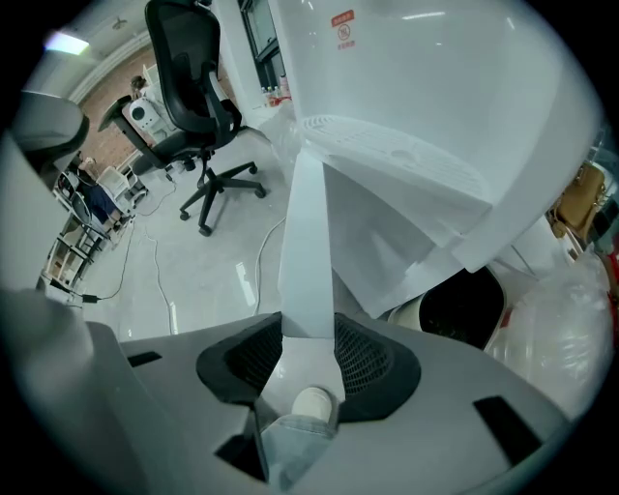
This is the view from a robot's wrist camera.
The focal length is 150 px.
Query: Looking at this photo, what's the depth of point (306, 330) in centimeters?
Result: 10.3 cm
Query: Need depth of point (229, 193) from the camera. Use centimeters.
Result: 91.8 cm
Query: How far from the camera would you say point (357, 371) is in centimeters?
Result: 7.4 cm
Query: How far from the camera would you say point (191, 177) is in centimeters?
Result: 133.3 cm
